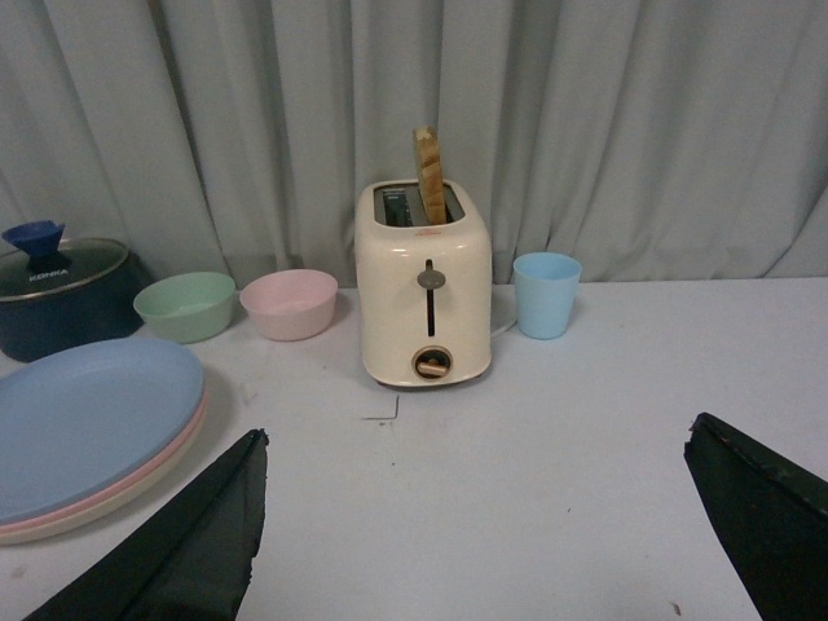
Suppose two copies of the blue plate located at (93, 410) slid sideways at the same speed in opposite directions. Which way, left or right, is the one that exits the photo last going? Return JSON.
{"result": "right"}
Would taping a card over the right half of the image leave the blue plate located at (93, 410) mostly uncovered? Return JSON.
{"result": "yes"}
